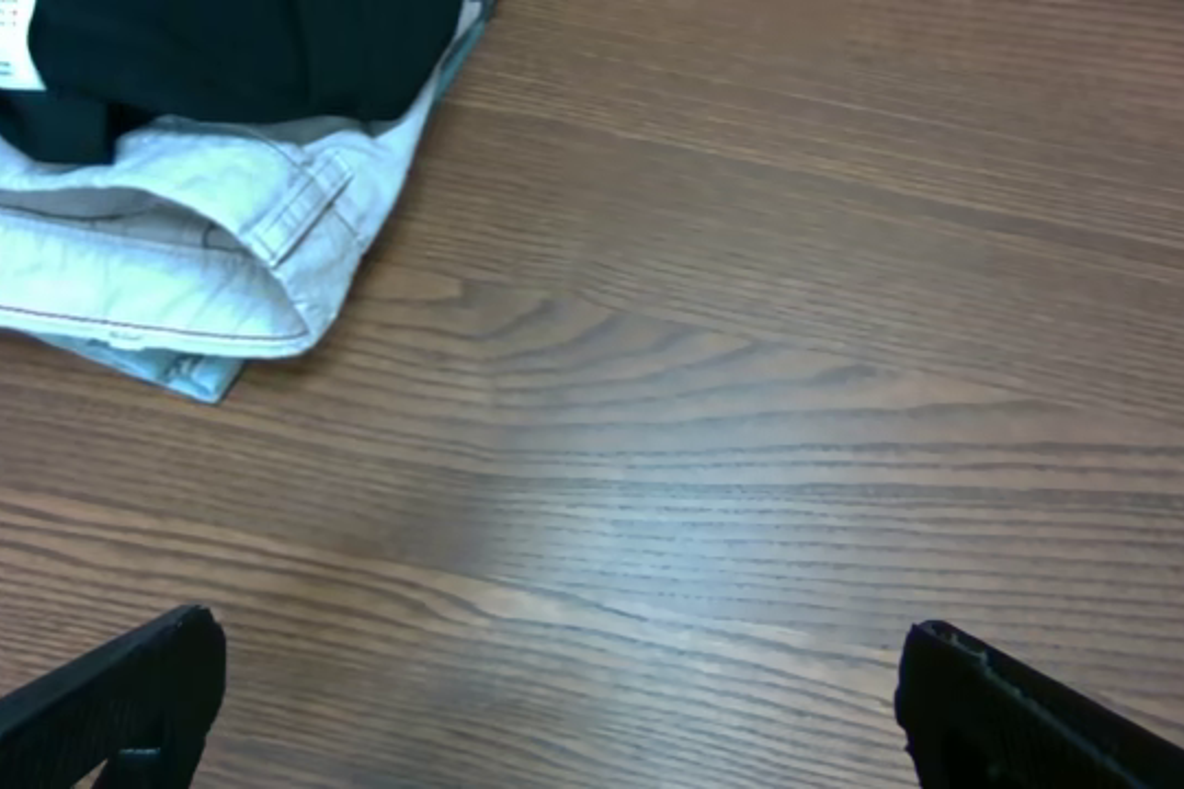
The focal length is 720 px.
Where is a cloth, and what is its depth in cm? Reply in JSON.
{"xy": [180, 250], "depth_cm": 24.8}
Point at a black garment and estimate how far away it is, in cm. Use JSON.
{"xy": [235, 62], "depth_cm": 22.0}
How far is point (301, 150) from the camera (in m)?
0.235
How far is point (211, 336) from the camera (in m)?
0.247
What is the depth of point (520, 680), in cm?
27.0
